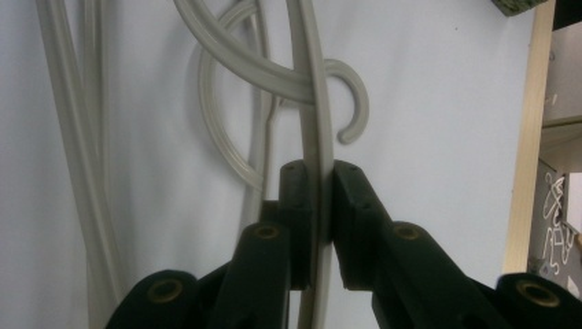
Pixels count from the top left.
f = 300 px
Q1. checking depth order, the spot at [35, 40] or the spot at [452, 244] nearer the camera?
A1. the spot at [35, 40]

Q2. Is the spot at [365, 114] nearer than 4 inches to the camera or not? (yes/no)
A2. no

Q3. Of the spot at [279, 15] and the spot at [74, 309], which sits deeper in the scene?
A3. the spot at [279, 15]

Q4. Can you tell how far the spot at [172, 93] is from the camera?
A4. 6.7 inches

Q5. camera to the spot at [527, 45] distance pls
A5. 14.9 inches

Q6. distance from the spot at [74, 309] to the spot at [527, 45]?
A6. 20.6 inches

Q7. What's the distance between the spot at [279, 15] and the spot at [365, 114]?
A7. 3.8 inches

